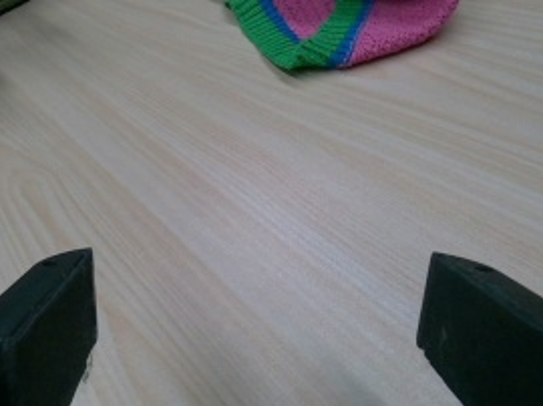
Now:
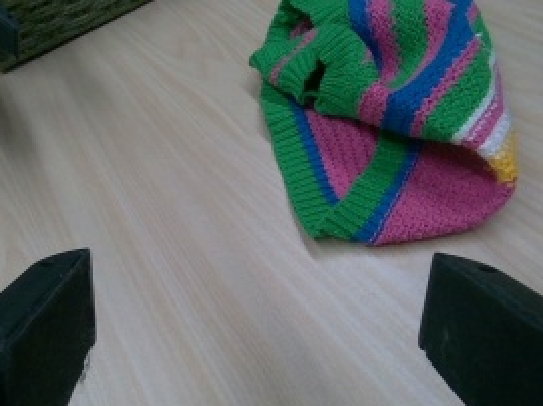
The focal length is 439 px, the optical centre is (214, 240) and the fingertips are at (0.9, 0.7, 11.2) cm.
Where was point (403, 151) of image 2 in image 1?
[359, 2]
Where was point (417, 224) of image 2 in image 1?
[384, 37]
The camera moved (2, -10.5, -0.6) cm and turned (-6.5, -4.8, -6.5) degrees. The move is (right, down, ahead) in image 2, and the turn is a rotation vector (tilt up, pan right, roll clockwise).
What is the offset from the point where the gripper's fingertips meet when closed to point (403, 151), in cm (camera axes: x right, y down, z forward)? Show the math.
Match in image 1: (359, 2)
Lens distortion: small
With the camera's turn undone = (359, 2) rotated by (6.5, 4.8, 6.5) degrees = (446, -55)
Parallax in y = -55 − 151 = -206 px
Pixels from centre = -55 − 240 = -295 px
Depth = (focal length × move down − pixels from centre × move ahead) / parallax = (439 × (-10.5) − (-295) × (-0.6)) / (-206) = (-4609.5 − 177) / (-206) = -4786.5 / (-206) = 23.2 cm
Right of the camera = (x − centre x) × depth / focal length = (403 − 214) × 23.2 / 439 = 10.0 cm
Down from the camera = (y − centre y) × depth / focal length = (151 − 240) × 23.2 / 439 = -4.7 cm
From the fingertips = (right, down, depth) − fingertips = (10.0, -4.7, 23.2) − (0.9, 0.7, 11.2) = (9.1, -5.4, 12.0) cm
Between the fingers? no
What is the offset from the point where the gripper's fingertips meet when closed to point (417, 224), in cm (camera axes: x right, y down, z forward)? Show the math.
Match in image 1: (384, 37)
Lens distortion: small
With the camera's turn undone = (384, 37) rotated by (6.5, 4.8, 6.5) degrees = (467, -12)
Parallax in y = -12 − 224 = -236 px
Pixels from centre = -12 − 240 = -252 px
Depth = (focal length × move down − pixels from centre × move ahead) / parallax = (439 × (-10.5) − (-252) × (-0.6)) / (-236) = (-4609.5 − 151.2) / (-236) = -4760.7 / (-236) = 20.2 cm
Right of the camera = (x − centre x) × depth / focal length = (417 − 214) × 20.2 / 439 = 9.3 cm
Down from the camera = (y − centre y) × depth / focal length = (224 − 240) × 20.2 / 439 = -0.7 cm
From the fingertips = (right, down, depth) − fingertips = (9.3, -0.7, 20.2) − (0.9, 0.7, 11.2) = (8.4, -1.4, 9.0) cm
Between the fingers? no
